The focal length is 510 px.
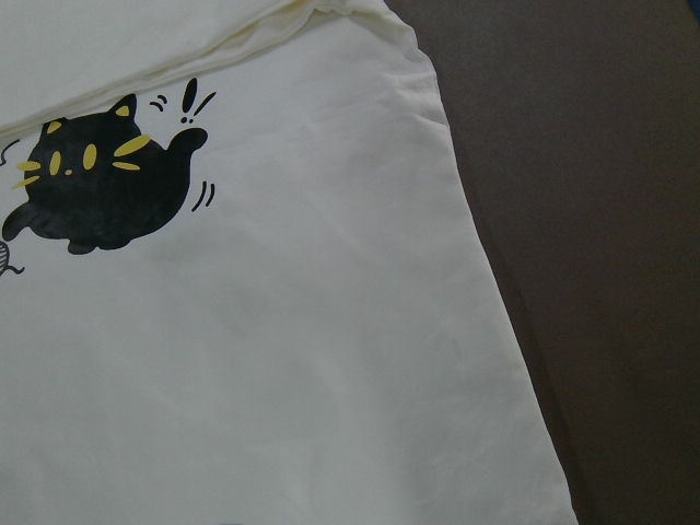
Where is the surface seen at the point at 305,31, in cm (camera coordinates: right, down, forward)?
(-3.1, -15.7, 34.5)

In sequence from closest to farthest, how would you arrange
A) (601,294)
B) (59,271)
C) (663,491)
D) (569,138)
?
(663,491), (601,294), (569,138), (59,271)

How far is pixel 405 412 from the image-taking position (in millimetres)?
256

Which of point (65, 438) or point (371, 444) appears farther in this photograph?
point (65, 438)

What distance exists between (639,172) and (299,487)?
24.0 centimetres

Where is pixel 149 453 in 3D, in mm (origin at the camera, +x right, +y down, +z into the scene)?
(-112, 107, 280)

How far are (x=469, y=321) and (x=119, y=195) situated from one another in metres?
0.243

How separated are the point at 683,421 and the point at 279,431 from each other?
19.3 cm

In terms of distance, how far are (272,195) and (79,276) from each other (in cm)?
13.9

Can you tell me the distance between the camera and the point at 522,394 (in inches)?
9.63

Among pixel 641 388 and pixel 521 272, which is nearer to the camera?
pixel 641 388

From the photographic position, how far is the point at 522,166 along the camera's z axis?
0.281m

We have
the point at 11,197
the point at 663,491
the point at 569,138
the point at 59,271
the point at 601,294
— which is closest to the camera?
the point at 663,491

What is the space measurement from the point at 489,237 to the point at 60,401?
0.269 m

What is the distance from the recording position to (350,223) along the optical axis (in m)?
0.294

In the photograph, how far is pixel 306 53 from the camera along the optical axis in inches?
13.34

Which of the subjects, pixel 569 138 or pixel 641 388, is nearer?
pixel 641 388

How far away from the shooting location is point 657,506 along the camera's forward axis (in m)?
0.220

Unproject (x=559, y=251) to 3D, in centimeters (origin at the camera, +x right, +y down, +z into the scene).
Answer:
(10.8, -0.5, 26.3)

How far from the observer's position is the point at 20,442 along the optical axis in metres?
0.300

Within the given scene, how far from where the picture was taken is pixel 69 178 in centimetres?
35.6

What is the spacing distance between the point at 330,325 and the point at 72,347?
166 millimetres

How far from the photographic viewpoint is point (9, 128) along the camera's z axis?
15.22 inches
